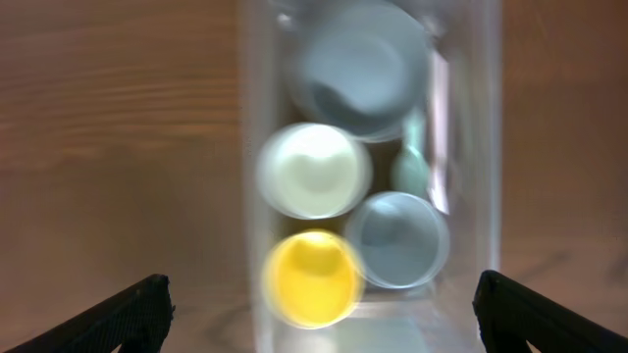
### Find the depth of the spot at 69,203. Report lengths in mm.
352 millimetres.

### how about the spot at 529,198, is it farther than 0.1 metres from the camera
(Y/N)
Y.

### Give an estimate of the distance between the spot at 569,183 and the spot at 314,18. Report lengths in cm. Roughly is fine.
32 centimetres.

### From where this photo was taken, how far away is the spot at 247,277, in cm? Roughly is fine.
35 centimetres.

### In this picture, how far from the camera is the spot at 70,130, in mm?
349 millimetres.

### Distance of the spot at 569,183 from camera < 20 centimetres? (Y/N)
N.

